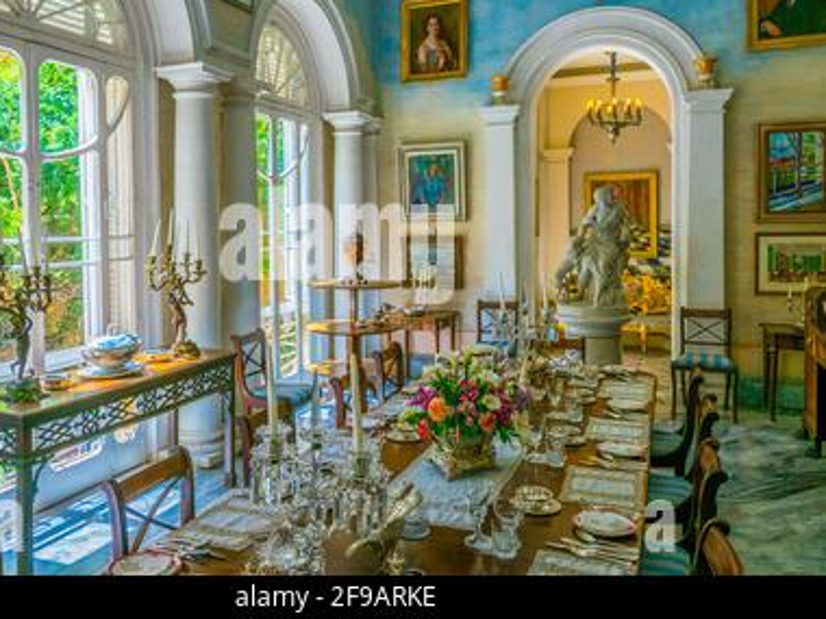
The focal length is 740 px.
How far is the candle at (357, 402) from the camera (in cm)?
212.3
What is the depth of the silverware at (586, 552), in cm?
225.2
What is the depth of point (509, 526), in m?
2.267
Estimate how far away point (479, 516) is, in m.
2.312
